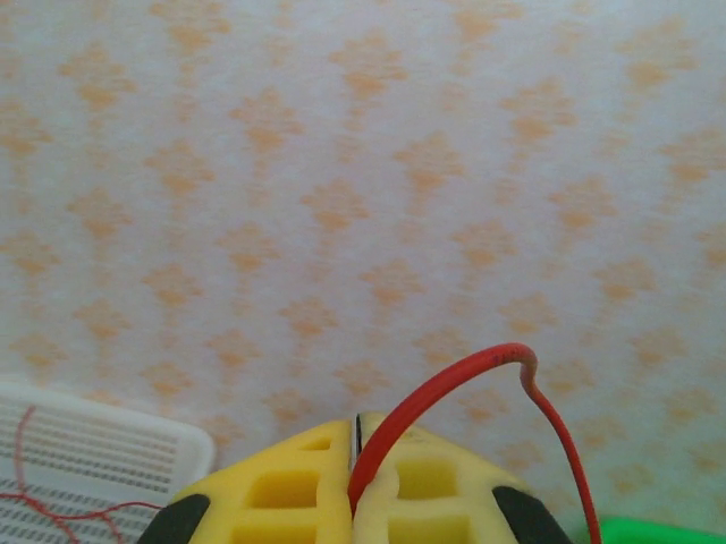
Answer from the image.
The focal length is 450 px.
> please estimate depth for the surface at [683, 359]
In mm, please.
Around 464 millimeters
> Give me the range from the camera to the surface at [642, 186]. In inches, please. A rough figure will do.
Around 15 inches
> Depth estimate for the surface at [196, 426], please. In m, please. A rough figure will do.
Around 0.53 meters
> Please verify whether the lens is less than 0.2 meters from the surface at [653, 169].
No
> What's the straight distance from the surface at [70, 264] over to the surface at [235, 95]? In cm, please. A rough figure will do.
Around 24 centimeters
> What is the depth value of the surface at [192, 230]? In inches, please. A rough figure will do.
Around 17 inches
